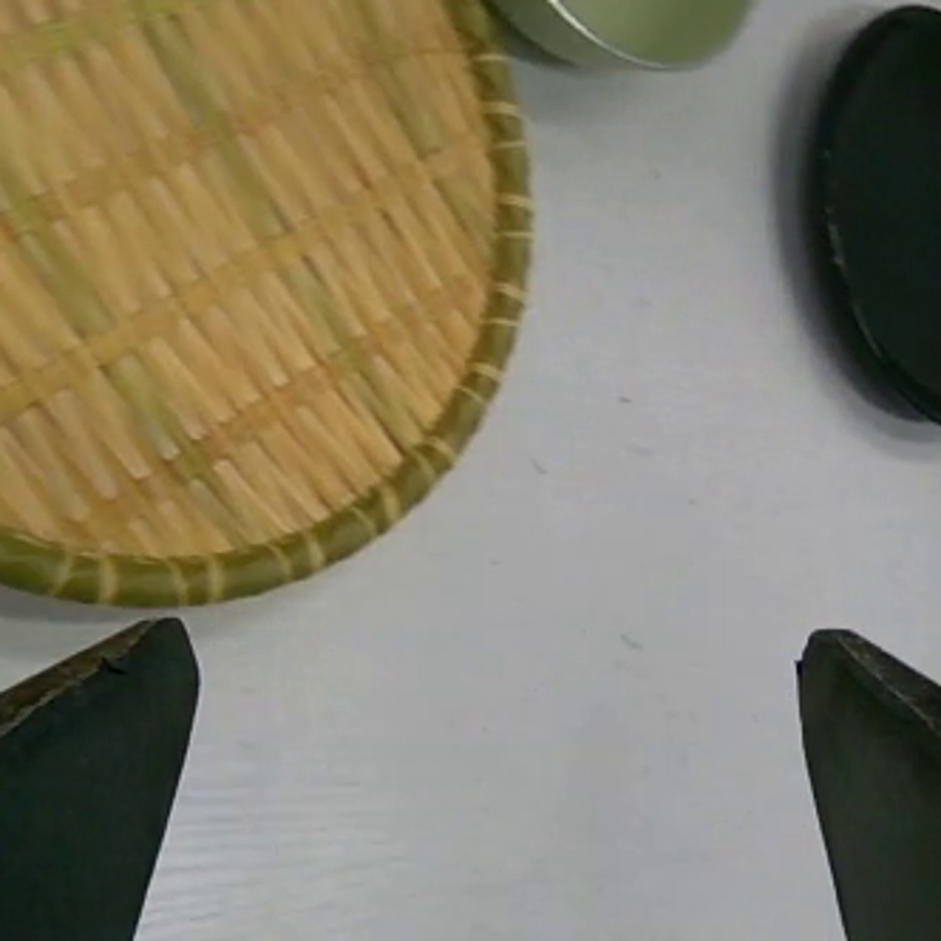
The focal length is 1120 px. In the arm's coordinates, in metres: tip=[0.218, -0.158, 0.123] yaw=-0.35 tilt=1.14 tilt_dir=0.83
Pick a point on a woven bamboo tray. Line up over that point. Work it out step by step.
Woven bamboo tray: at (89, 191)
Going straight down, the gripper lands at: (174, 649)
Gap right in the picture ≈ -0.027 m
Gap up in the picture ≈ 0.088 m
Picture right, in the arm's axes = (cos(yaw), sin(yaw)) = (cos(-0.35), sin(-0.35)) = (0.939, -0.343)
Picture up, in the arm's axes = (-sin(yaw), cos(yaw)) = (0.343, 0.939)
Move = gap right × picture right + gap up × picture up = -0.027 × (0.939, -0.343) + 0.088 × (0.343, 0.939) = (0.005, 0.092) m
Target = tip + move = (0.218, -0.158) + (0.005, 0.092) = (0.223, -0.066) m
Distance to move = √(0.005² + 0.092²) = 0.092 m
Lined up before the move (within 0.02 m)? 0.092 ≥ 0.02, so no
